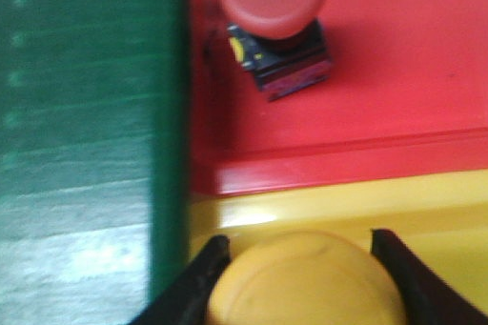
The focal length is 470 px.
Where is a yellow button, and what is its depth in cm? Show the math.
Location: (305, 307)
Opposite edges: (208, 306), (402, 306)
Size in pixels = 402 - 208 = 194 px
Real size ~ 3.5 cm
Distance from the camera = focal length * real size / size in pixels = 470 * 3.5 / 194 = 8.5 cm
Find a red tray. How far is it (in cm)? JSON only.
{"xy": [466, 29], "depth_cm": 24.6}
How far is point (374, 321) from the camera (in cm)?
8.6
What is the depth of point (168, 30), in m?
0.173
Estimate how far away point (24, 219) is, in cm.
15.6
